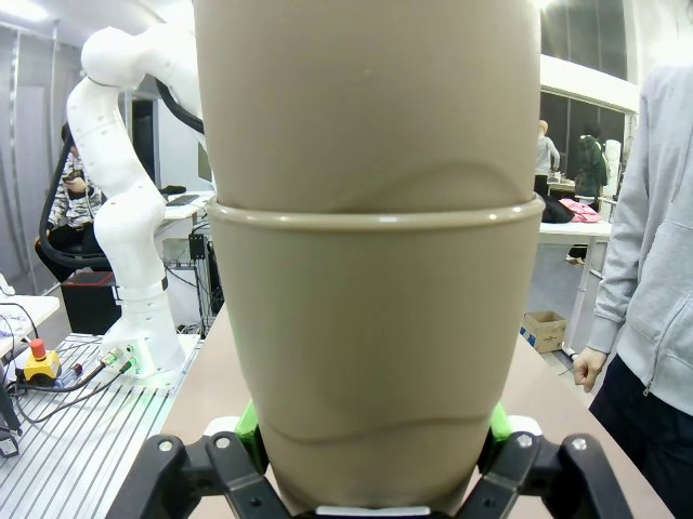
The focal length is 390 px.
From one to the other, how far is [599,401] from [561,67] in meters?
6.05

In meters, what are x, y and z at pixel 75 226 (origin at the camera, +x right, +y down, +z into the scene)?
(-2.127, -0.394, 2.539)

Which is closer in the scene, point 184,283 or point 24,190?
point 184,283

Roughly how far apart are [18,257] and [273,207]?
4120mm

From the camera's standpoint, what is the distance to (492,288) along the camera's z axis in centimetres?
7.0

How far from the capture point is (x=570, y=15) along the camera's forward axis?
14.052ft

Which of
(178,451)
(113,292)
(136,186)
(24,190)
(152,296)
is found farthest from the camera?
(24,190)

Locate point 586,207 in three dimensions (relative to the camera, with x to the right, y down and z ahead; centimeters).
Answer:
(148.7, -43.1, 207.4)

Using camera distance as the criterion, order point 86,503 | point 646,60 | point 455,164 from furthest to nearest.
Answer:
point 646,60 → point 86,503 → point 455,164

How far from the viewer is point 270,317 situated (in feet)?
0.24

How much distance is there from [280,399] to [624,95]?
6985mm

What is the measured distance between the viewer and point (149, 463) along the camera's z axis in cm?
7.8

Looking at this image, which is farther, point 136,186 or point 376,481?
point 136,186

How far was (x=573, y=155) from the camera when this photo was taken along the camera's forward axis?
5.25 meters

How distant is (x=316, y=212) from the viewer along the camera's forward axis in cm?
6.4

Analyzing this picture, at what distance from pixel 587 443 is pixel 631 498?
1.353ft

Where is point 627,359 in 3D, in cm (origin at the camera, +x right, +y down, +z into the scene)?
(48.6, 14.3, 54.0)

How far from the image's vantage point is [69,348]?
2.754 feet

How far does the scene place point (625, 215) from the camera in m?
0.60

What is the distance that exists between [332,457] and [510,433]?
50 millimetres

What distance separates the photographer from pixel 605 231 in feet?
5.65

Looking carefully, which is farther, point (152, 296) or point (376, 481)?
point (152, 296)

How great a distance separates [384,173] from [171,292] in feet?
8.65
